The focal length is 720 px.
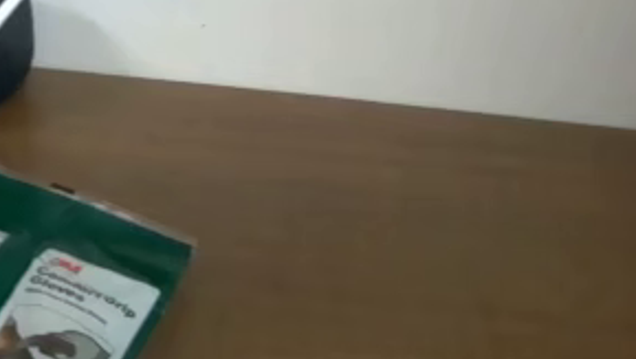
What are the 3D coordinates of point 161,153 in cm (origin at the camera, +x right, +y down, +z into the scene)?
(-11.4, -1.9, 50.8)

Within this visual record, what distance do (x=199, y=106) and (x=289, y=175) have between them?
4.92 inches

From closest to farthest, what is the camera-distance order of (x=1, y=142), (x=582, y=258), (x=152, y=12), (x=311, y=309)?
(x=311, y=309), (x=582, y=258), (x=1, y=142), (x=152, y=12)

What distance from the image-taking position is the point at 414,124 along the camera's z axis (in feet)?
1.98

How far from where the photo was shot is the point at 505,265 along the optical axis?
44.4 cm

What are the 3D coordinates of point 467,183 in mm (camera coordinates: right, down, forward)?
(105, 3, 527)

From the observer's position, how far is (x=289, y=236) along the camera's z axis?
438 mm

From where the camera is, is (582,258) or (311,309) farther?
(582,258)

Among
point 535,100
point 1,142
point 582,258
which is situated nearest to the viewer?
point 582,258

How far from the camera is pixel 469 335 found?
0.38 m

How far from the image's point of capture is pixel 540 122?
25.17 inches

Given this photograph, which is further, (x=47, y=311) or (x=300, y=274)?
(x=300, y=274)

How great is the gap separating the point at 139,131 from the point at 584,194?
0.33 m

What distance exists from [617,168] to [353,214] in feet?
0.77

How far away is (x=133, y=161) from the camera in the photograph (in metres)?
0.49

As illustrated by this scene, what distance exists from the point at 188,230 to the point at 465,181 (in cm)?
20.9

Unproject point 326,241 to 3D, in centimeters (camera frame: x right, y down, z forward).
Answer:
(0.4, 3.7, 43.9)

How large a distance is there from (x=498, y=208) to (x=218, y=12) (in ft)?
0.90

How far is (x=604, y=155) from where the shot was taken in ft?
1.96

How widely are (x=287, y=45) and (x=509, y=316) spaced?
306mm

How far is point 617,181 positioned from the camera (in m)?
0.56

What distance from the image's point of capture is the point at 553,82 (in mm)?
624

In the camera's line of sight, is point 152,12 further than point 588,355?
Yes
